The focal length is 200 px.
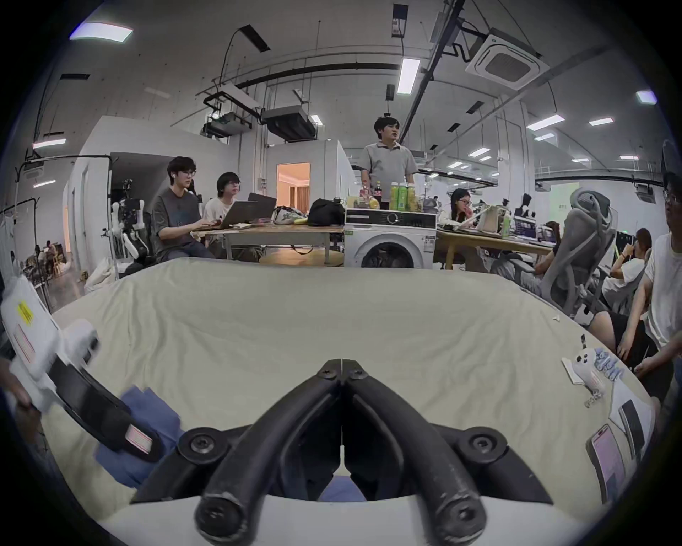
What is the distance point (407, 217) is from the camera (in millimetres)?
1166

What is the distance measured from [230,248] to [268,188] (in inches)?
210.27

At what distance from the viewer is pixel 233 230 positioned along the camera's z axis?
3.472 ft

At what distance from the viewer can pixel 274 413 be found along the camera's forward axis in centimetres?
6.1

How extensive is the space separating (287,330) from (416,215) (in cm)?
105.2

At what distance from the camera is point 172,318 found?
40.6 centimetres

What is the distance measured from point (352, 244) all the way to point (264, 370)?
40.98 inches

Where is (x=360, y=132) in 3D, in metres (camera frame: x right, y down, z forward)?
(0.763, -5.425, 6.560)

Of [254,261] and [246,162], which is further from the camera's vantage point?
[246,162]

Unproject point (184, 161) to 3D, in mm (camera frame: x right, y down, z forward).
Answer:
(-1223, -868, 1103)

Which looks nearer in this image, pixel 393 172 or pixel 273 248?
pixel 393 172

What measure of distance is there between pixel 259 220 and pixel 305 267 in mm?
621

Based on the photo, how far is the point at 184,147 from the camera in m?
3.25

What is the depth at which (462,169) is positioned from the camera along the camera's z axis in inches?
257.08

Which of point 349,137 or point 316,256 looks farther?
point 349,137

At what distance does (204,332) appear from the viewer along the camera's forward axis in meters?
0.38

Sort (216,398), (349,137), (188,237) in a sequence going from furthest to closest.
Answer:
(349,137)
(188,237)
(216,398)

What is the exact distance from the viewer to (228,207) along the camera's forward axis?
162.6cm

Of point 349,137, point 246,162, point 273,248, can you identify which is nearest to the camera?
point 273,248

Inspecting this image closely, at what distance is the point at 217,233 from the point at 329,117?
760.9 centimetres

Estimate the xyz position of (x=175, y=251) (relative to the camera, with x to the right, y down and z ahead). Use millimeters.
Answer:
(-1230, -164, 1172)

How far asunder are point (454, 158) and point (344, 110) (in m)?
4.71

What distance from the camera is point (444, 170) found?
22.867ft
